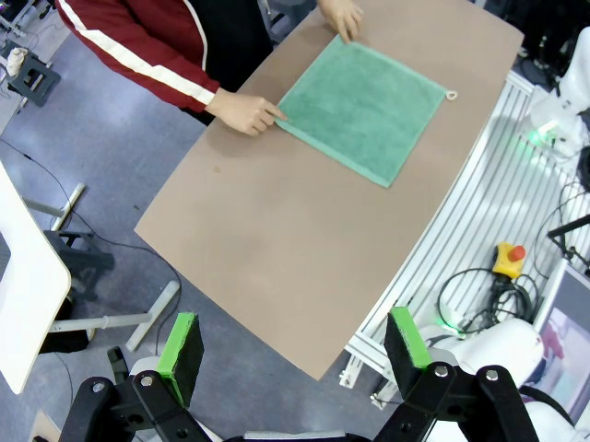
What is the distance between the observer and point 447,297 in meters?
0.807

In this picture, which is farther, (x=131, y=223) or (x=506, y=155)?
(x=131, y=223)

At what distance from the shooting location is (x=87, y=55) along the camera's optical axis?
2208 mm

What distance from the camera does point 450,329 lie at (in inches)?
29.41

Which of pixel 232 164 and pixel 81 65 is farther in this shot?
pixel 81 65

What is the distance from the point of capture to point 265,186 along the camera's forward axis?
0.790m

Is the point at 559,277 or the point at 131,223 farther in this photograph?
the point at 131,223

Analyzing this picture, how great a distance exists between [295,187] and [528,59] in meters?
2.074

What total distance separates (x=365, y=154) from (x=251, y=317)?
462mm

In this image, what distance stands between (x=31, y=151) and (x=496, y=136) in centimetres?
305.3

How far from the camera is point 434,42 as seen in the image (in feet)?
2.640

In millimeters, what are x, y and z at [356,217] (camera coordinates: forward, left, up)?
(743, -139, 20)

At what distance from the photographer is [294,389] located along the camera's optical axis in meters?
1.547

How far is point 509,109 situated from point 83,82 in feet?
9.212

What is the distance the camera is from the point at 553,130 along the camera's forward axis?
77.2 centimetres

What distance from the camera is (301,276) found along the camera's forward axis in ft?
2.414

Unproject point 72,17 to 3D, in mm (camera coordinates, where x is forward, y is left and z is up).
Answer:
(471, 448, 424)
